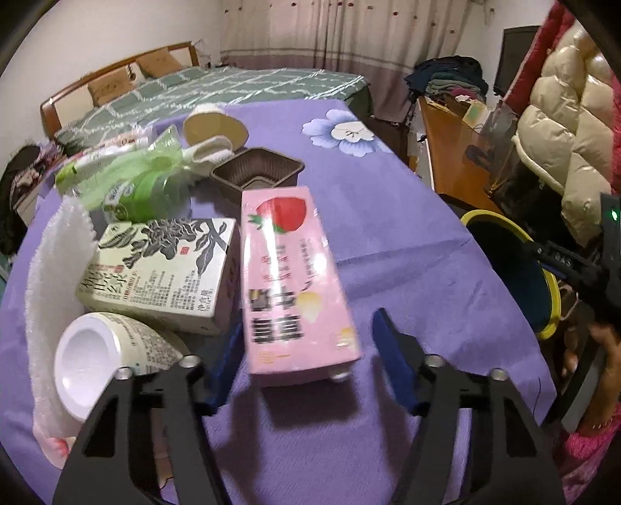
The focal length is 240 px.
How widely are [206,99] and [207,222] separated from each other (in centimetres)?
136.1

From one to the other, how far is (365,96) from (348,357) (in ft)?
6.69

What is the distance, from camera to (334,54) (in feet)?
6.76

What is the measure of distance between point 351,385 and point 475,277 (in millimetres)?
140

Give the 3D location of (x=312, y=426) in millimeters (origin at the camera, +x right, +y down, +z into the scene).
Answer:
(2, 93, 106)

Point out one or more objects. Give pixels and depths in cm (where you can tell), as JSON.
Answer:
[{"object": "white plastic cup", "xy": [105, 357]}, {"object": "desk", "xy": [388, 217], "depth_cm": 21.2}, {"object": "brown moulded plastic tray", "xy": [258, 172], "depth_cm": 23.9}, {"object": "tan paper bowl", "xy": [215, 126], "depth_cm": 24.1}, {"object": "crumpled green plastic bottle", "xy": [144, 182], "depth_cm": 15.4}, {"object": "cream box", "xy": [163, 271], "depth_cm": 12.5}]

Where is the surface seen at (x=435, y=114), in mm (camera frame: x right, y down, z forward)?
(812, -896, 1170)

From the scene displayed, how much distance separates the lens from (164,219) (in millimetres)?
163

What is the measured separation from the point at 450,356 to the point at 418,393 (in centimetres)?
9.6

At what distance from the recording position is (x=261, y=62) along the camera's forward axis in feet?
7.62

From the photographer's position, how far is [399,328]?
14.6cm

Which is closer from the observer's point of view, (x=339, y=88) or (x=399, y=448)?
(x=399, y=448)

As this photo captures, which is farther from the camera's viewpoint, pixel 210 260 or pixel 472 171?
pixel 472 171

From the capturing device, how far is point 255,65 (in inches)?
93.06

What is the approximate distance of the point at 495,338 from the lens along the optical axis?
0.439 feet

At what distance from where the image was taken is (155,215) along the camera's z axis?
15.6 cm

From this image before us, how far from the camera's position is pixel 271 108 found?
35.3cm

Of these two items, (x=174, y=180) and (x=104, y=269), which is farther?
(x=174, y=180)
